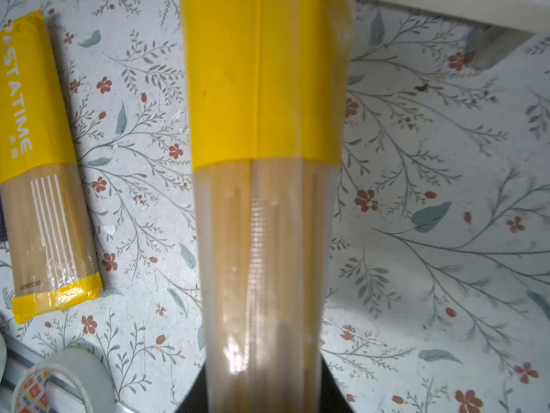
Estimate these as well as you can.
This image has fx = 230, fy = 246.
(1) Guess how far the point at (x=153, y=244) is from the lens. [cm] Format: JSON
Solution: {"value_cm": 21.9}
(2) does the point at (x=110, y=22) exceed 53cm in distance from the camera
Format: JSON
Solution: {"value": false}
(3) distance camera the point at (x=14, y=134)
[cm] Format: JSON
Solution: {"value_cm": 20.9}
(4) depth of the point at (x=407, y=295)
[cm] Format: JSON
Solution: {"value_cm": 19.4}
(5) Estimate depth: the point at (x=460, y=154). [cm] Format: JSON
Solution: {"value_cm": 19.0}
